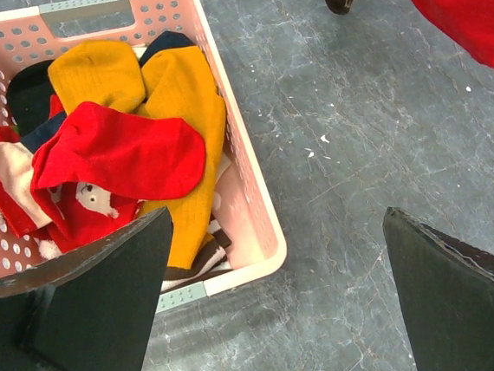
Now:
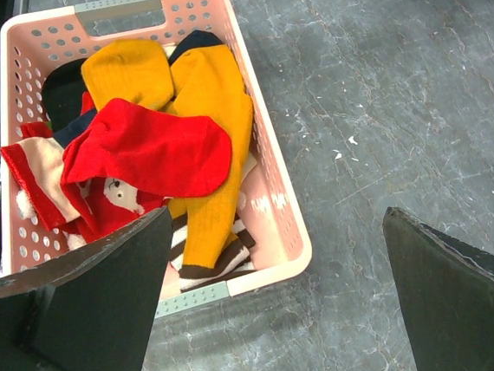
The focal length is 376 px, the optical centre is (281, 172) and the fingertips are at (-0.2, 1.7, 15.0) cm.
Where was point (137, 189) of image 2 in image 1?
[110, 193]
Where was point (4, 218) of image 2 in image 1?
out of view
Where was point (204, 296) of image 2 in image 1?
[181, 296]
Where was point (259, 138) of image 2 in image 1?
[232, 138]
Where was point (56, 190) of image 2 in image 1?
[26, 196]
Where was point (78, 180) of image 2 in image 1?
[49, 186]
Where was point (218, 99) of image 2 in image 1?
[191, 100]
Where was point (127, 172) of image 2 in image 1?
[99, 176]
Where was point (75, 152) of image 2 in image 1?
[45, 157]
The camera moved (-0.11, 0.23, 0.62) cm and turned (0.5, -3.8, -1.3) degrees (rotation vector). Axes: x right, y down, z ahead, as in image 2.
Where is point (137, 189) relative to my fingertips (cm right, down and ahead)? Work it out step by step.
In image 1: (110, 193)
Lens distortion: small
Without the rotation = (110, 193) rotated by (-0.5, 3.8, 1.3) degrees = (139, 192)
Parallax in y = 192 − 189 = 3 px, too small to triangulate
Depth by eye ≈ 31.0 cm
Right of the camera = (x − centre x) × depth ÷ focal length = (137 − 281) × 31.0 ÷ 376 = -11.9 cm
Down from the camera = (y − centre y) × depth ÷ focal length = (189 − 172) × 31.0 ÷ 376 = 1.4 cm
Offset = (right, down, depth) − fingertips = (-11.9, 1.4, 31.0) − (-0.2, 1.7, 15.0) = (-11.7, -0.3, 16.0) cm
Between the fingers? no
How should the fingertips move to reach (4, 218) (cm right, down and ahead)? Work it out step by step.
In image 1: out of view, so can't triangulate
Depth by eye ≈ 26.8 cm
Right of the camera ≈ -20.0 cm
Down from the camera ≈ 3.3 cm
Offset = (right, down, depth) − fingertips = (-20.0, 3.3, 26.8) − (-0.2, 1.7, 15.0) = (-19.8, 1.6, 11.8) cm
Between the fingers? no
